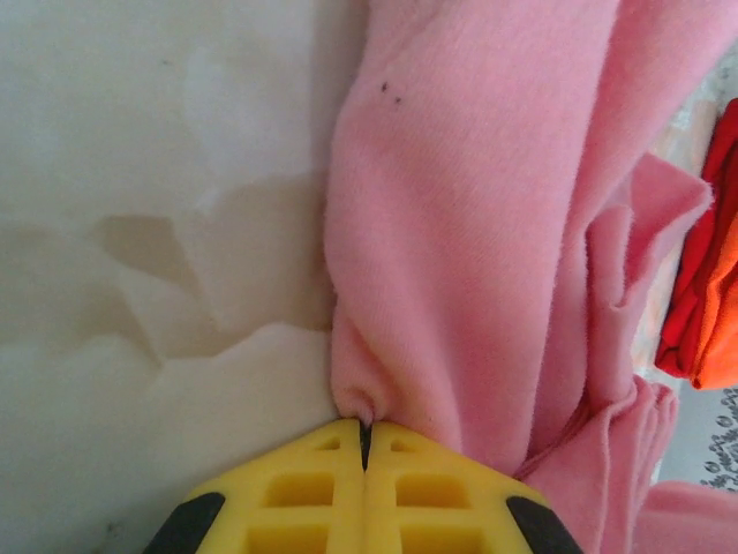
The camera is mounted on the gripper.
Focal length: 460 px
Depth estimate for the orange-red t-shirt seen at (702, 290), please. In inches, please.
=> 12.9
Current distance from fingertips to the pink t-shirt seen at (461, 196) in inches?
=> 2.2
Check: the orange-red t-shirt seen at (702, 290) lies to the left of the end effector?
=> No
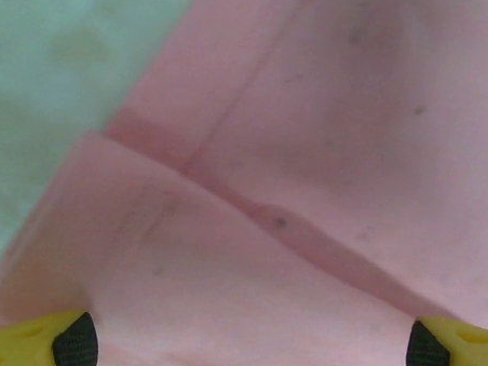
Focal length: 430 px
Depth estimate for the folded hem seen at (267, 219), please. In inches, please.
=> 4.7
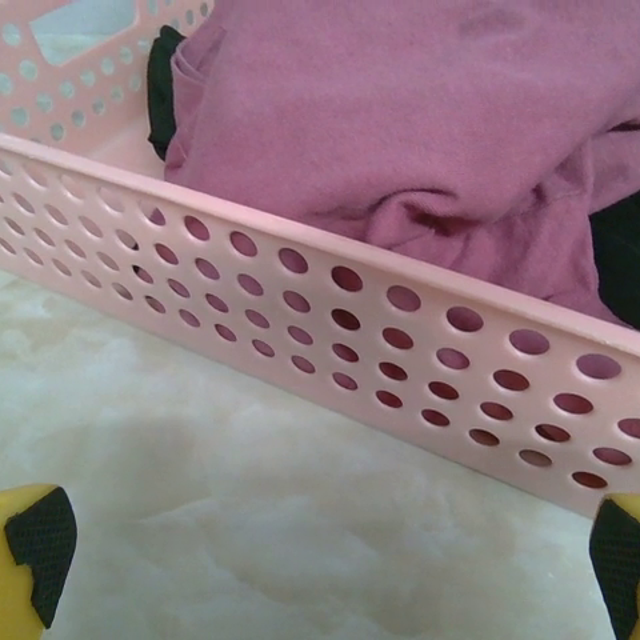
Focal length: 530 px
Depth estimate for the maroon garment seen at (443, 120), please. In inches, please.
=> 5.0
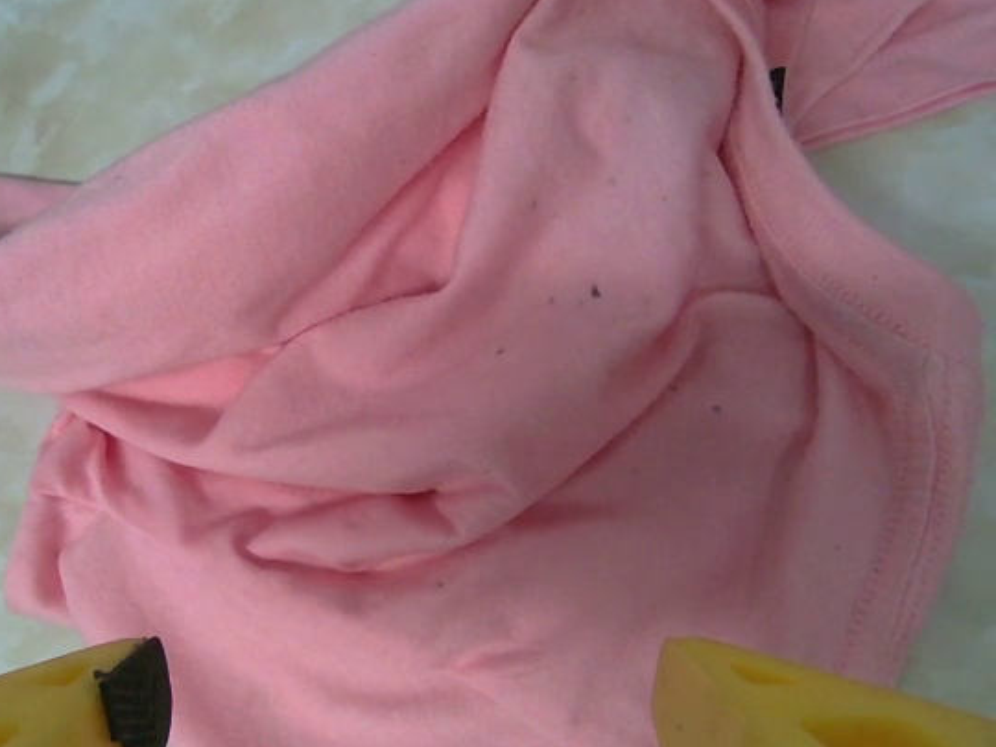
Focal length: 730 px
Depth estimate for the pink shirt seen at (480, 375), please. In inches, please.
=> 7.0
